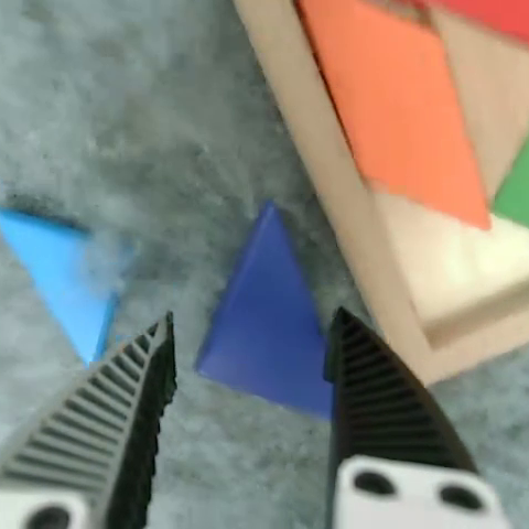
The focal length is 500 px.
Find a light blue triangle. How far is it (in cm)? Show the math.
Position in the image: (60, 281)
Opposite edges: (37, 290), (86, 260)
Size in the image = sqrt((86 - 37)^2 + (290 - 260)^2) = 57 px
Physical size: about 1.4 cm
Distance = focal length * physical size / size in the image = 500 * 1.4 / 57 = 12.3 cm
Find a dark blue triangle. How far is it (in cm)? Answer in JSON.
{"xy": [270, 320], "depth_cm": 12.4}
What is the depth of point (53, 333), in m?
0.135
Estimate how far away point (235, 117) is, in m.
0.121
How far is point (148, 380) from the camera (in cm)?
10.2
